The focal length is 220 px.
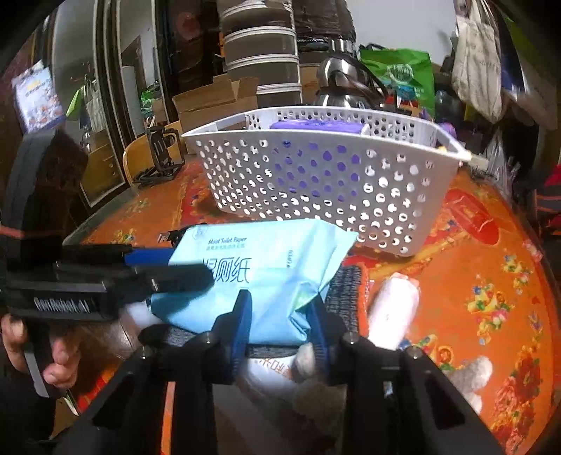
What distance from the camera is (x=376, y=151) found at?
0.440 ft

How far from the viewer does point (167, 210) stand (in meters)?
0.336

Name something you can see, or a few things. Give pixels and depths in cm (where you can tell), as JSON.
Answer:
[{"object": "grey knit cuff", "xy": [345, 297], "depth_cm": 12.9}, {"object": "purple pack", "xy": [315, 126]}, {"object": "white roll", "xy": [392, 311], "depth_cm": 13.1}]

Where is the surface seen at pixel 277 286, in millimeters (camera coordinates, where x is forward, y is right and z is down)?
(124, 0, 27)

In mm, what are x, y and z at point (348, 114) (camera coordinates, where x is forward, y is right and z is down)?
(289, 113, -201)

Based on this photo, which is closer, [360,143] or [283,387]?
[283,387]

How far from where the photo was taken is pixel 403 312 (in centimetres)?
13.0

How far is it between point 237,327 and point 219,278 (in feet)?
0.190

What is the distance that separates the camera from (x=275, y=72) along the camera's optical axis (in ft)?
1.617

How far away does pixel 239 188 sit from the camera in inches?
9.17

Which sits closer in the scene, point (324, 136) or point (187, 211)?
point (324, 136)

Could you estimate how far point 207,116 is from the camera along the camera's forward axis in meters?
0.484

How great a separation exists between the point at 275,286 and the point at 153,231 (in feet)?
0.834

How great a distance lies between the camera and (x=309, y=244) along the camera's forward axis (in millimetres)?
132

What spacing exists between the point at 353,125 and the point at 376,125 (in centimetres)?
10.1

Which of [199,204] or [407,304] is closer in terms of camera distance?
[407,304]

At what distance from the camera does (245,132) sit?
6.82 inches

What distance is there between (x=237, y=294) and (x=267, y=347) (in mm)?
41
